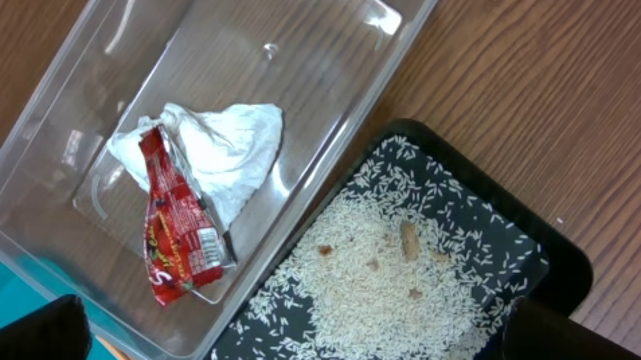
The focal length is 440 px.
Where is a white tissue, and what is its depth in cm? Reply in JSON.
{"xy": [227, 140], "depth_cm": 34.7}
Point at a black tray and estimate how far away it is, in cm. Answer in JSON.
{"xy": [559, 292], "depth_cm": 32.4}
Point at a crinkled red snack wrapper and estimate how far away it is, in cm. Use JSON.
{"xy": [186, 254], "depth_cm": 34.3}
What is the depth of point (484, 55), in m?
0.350
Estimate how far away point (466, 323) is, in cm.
34.7
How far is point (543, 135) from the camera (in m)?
0.345
